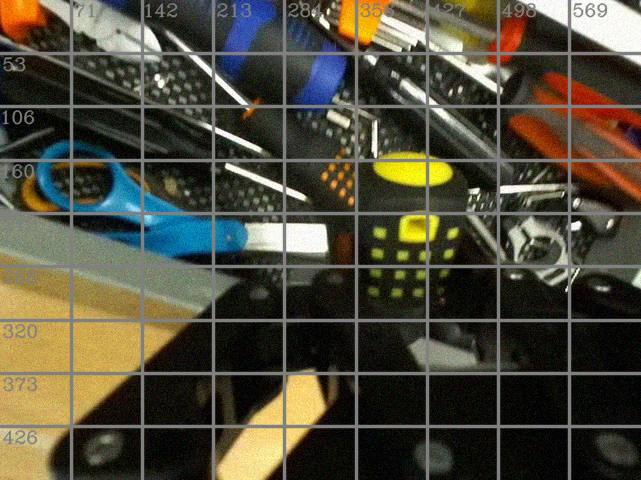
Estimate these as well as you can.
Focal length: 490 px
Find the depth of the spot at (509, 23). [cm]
That's 24.3 cm.

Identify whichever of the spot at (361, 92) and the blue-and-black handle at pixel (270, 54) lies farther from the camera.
It's the spot at (361, 92).

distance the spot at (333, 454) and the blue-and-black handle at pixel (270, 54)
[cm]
Roughly 19.7 cm in a straight line.

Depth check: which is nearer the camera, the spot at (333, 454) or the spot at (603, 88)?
The spot at (333, 454) sits closer.

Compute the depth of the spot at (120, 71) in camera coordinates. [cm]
Roughly 25.5 cm from the viewpoint.

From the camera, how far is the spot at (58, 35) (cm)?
About 25.0 cm.

